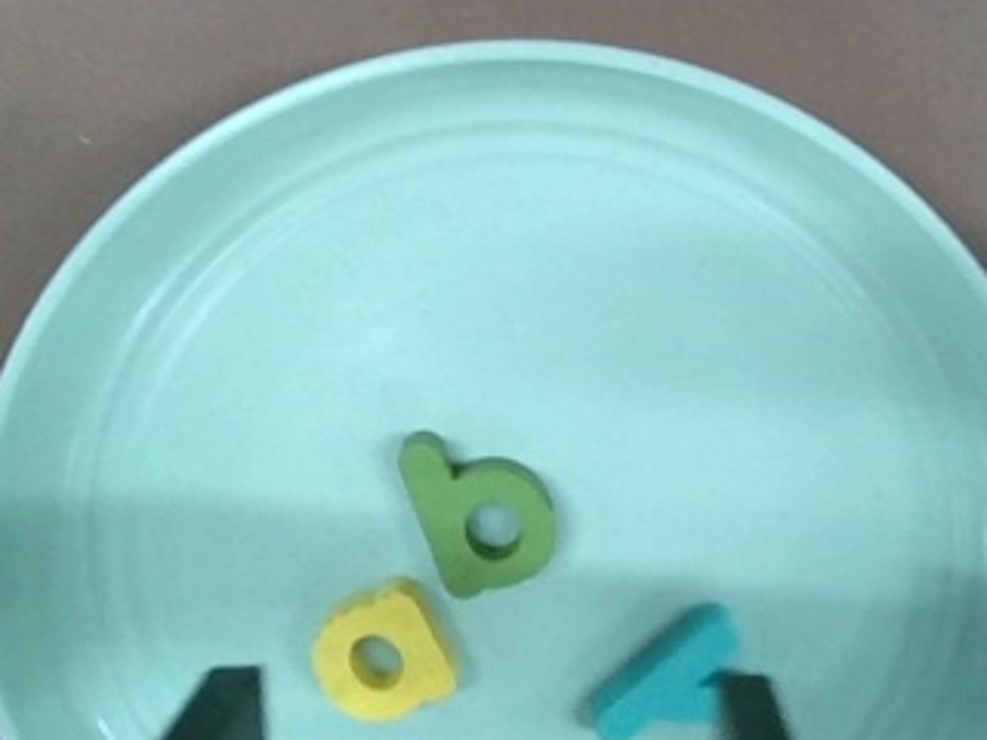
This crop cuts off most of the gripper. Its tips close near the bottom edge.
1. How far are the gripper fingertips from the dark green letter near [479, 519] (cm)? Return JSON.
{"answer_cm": 6.9}
